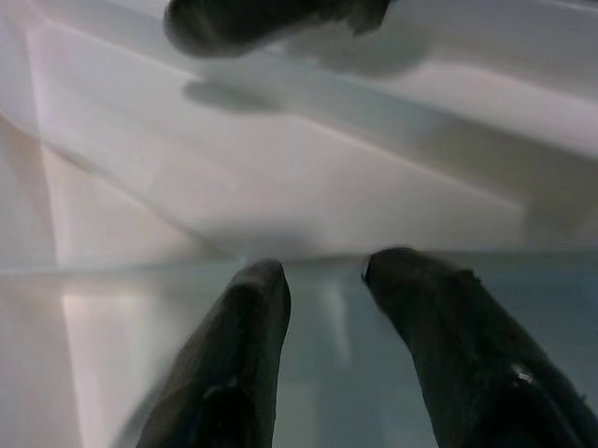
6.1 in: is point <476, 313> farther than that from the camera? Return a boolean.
False

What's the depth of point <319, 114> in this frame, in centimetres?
The camera is 14.4 cm from point <319, 114>.

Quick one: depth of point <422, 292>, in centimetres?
Maybe 7.6 cm.

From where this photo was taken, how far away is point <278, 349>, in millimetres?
I'd estimate 85 mm.

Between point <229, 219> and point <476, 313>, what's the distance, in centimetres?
I'd say 9.5 cm.

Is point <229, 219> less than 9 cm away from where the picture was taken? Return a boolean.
False

